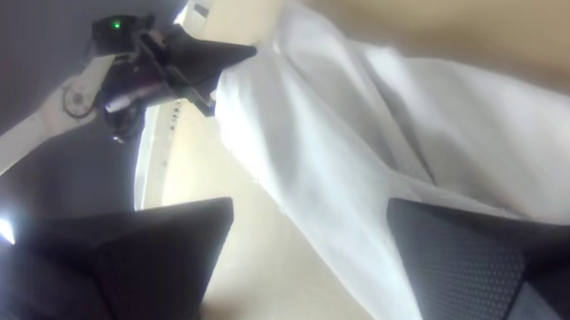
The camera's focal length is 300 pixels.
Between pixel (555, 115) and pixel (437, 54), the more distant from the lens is pixel (437, 54).
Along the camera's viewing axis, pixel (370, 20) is 229 mm out.
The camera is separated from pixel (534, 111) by 122 mm.
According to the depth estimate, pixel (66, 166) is 1072 mm from the camera.
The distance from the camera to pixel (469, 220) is 63 mm.
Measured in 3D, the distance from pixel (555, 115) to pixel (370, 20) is 173 mm.
